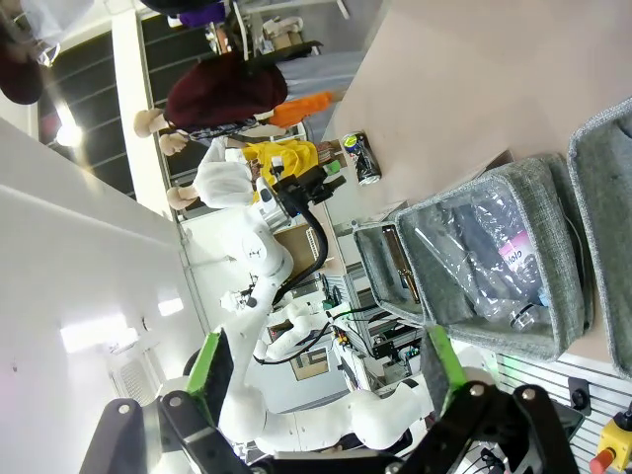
nearer to lens (the surface at 17,256 / the surface at 610,376)	The surface at 610,376
the surface at 228,153 depth	2.51 meters
deeper object, the surface at 105,191 vs the surface at 66,149	The surface at 66,149
the surface at 342,349 z distance from camera	2.70 meters
camera range to the surface at 123,277	3.13 meters
measured distance the surface at 123,277 to the surface at 17,256	1.54 meters
